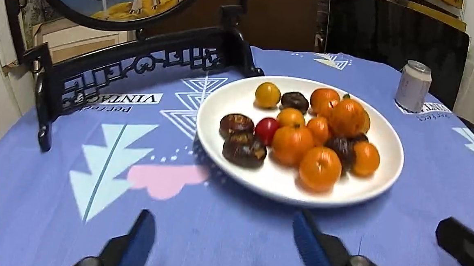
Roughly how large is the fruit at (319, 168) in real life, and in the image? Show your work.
Real size ≈ 4.3 cm
Edges: (306, 187), (333, 150)
Apparent size = √((333 − 306)² + (187 − 150)²) = 46 px
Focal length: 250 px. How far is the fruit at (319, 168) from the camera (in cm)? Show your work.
Depth = focal length × real size ÷ apparent size = 250 × 4.3 ÷ 46 = 23.4 cm
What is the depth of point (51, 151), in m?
0.286
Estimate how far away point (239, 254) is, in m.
0.193
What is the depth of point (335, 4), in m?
0.874
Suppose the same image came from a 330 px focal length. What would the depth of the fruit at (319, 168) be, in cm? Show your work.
Depth = focal length × real size ÷ apparent size = 330 × 4.3 ÷ 46 = 30.8 cm
